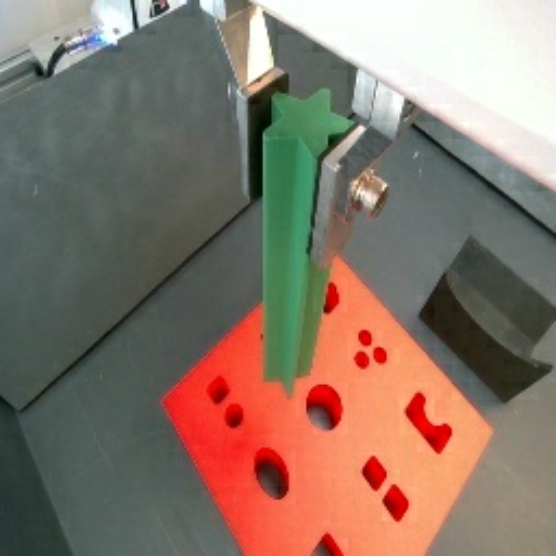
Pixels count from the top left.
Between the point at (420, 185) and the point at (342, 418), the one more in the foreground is the point at (342, 418).
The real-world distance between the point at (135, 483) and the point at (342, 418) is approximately 21 cm.
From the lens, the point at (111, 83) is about 38 cm away.
